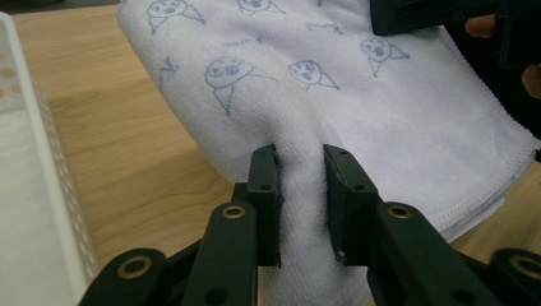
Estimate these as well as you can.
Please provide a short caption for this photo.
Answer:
Robotic gripper handling a printed cloth
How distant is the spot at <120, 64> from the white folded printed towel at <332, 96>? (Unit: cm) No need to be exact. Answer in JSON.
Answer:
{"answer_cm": 28}
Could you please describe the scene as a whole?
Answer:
A black gripper in the foreground is positioned around a pale cloth printed with blue cartoon drawings, while another dark device appears near the cloth at the upper right. Beneath the cloth is a surface with a light wood-grain appearance. A white container with a perforated side stands at the left edge.
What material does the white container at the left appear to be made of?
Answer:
The white container appears to be made of plastic.
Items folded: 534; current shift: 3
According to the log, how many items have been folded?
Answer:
534 items
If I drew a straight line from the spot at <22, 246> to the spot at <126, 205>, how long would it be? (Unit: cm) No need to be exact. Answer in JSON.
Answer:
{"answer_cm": 7}
